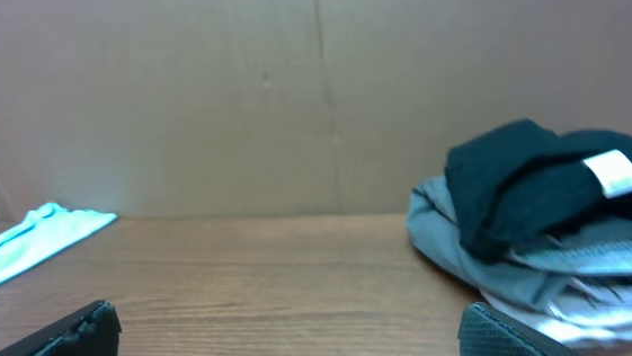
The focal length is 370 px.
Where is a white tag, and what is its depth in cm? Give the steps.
Position in the image: (613, 168)
Edges: (601, 153), (627, 193)
Apparent span = sqrt((627 - 601)^2 + (193 - 153)^2) = 48 px
True span ≈ 3.6 cm
Depth = focal length * true span / apparent span = 370 * 3.6 / 48 = 27.8 cm
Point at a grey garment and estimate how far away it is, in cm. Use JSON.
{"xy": [528, 286], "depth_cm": 31.6}
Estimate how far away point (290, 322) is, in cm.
40.9
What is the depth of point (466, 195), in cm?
36.9
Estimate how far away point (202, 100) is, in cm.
65.1
